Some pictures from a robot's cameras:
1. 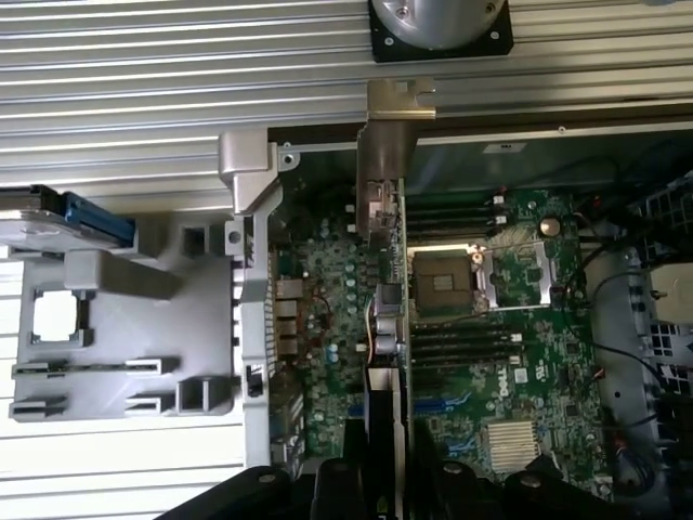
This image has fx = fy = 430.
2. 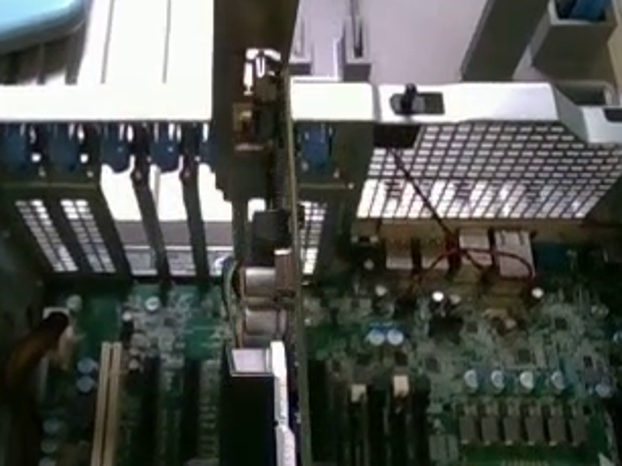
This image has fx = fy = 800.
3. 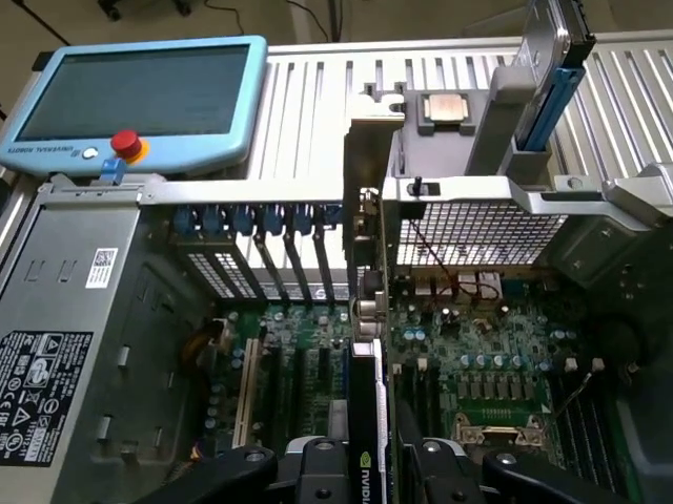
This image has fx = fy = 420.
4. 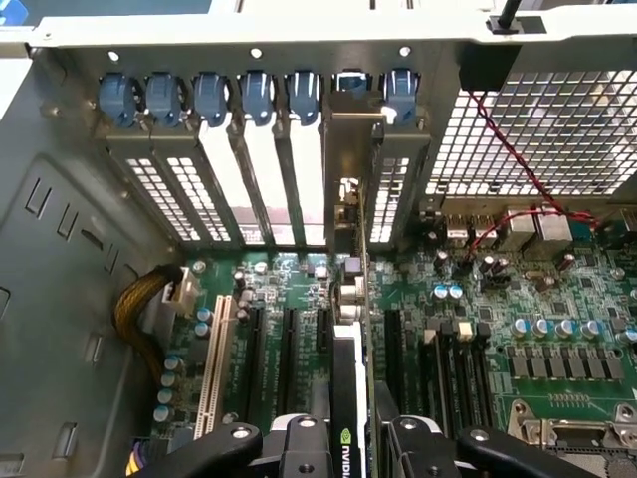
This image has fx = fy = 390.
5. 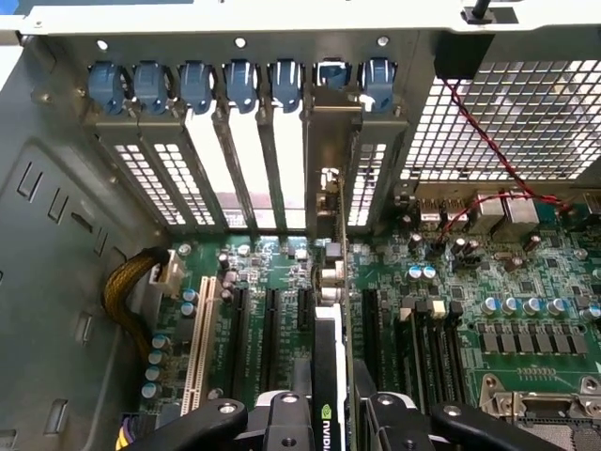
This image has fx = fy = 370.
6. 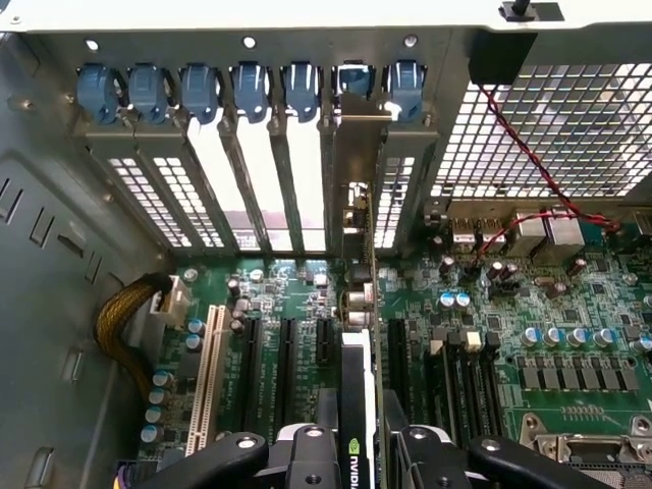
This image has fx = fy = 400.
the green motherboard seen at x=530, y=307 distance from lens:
23.6 cm
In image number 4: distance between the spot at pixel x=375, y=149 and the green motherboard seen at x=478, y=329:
11.9 cm
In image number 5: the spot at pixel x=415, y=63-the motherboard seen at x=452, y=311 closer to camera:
the spot at pixel x=415, y=63
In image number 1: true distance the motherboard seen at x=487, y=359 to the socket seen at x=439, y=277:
9.1 cm
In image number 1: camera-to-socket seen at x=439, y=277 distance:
42.6 cm
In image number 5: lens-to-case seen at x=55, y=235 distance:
15.7 cm
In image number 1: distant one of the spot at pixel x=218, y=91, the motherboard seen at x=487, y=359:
the spot at pixel x=218, y=91
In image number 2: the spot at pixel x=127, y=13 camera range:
52.3 cm
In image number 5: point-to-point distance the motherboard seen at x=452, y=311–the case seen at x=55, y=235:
20.8 cm
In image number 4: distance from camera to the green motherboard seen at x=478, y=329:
21.9 cm
